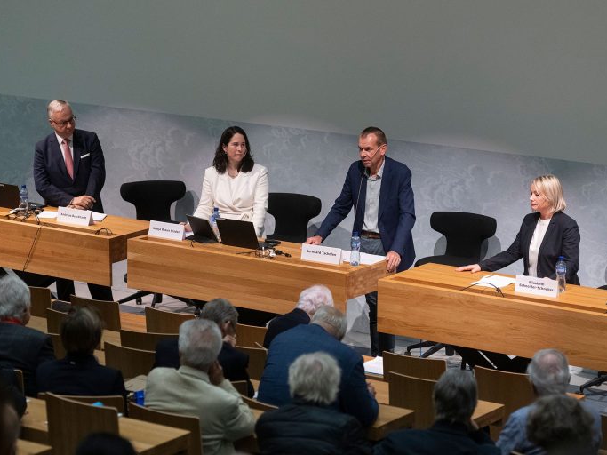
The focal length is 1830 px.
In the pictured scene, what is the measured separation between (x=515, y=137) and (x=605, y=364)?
4357 millimetres

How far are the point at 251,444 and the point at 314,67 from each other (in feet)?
28.4

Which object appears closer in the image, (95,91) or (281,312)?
(281,312)

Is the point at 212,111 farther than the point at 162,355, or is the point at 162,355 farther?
the point at 212,111

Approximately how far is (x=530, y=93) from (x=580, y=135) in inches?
20.6

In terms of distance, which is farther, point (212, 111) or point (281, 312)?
point (212, 111)

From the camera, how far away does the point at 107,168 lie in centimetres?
1777

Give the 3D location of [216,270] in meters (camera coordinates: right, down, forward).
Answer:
(-0.58, 0.29, 12.19)

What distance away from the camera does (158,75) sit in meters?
17.0

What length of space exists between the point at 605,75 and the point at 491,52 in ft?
3.40

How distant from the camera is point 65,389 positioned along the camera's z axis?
23.6 feet

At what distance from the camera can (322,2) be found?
15158 mm

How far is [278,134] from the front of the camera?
15.9 meters

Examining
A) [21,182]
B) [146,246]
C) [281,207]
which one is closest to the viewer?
[146,246]

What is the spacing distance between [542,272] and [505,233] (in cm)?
266

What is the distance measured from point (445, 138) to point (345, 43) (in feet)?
4.10

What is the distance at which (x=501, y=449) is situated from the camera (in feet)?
22.7

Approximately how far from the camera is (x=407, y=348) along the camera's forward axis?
1315cm

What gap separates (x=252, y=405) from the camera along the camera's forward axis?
23.9 feet

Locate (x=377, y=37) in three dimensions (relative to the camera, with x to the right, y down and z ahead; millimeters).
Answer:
(595, -1529, 14784)

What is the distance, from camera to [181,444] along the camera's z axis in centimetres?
643

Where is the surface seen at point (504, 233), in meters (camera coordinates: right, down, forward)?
(1.56, 0.04, 14.27)

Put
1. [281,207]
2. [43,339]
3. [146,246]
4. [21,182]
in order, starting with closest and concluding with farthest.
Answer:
[43,339] < [146,246] < [281,207] < [21,182]
